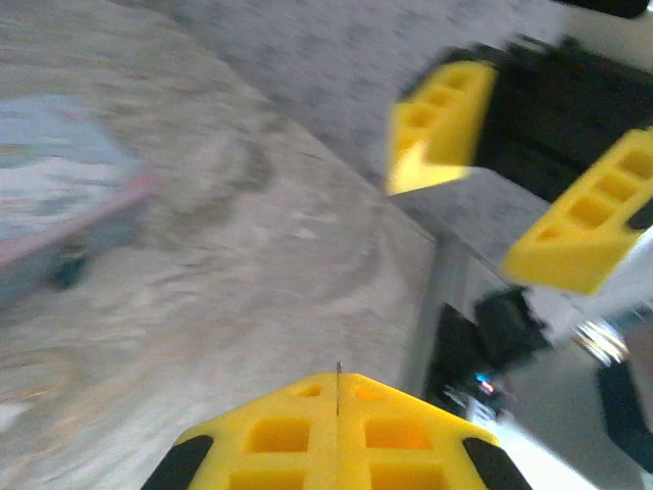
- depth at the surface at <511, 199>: 0.730 metres.
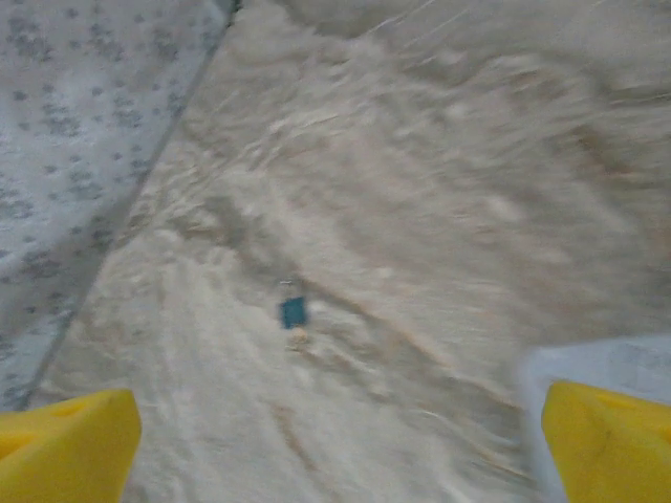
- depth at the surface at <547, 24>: 0.384 metres.
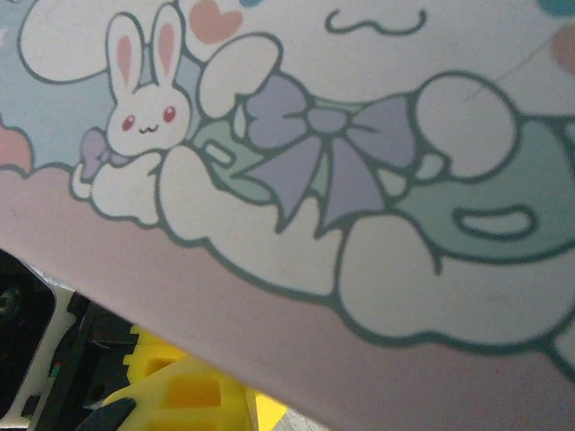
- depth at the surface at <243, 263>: 0.056 metres.
